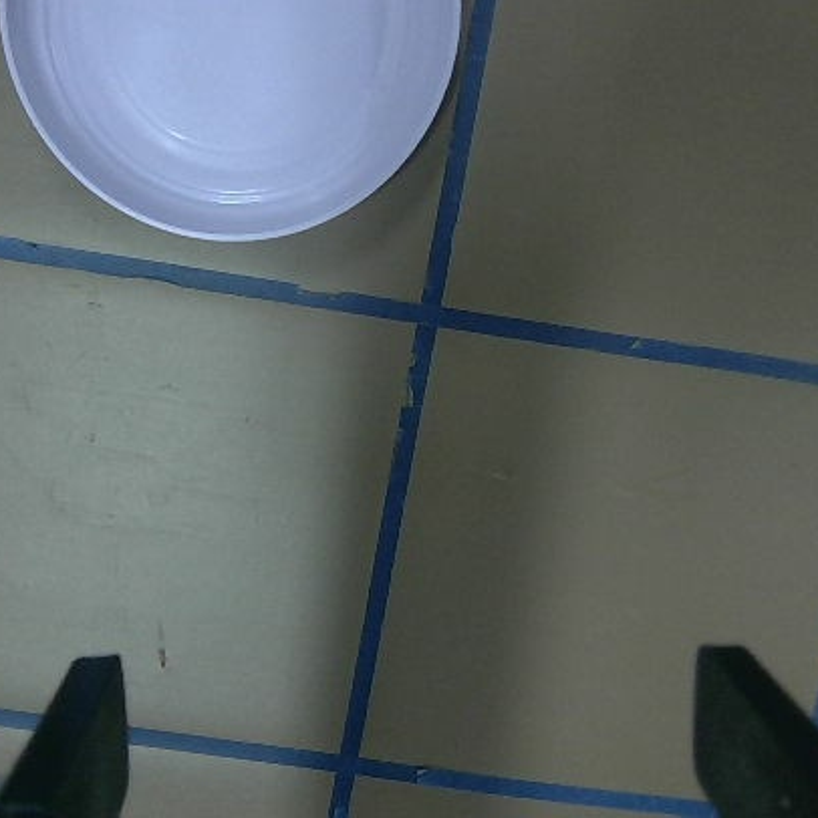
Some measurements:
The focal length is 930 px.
(1) Looking at this frame, should the TCP go left to align with the plate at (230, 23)? Write 1 for yes and 0 for no.
Solution: 1
(2) How far forward until the jaws are level with the plate? Round it. Reply in plain English.
Solution: The plate is 29 cm ahead.
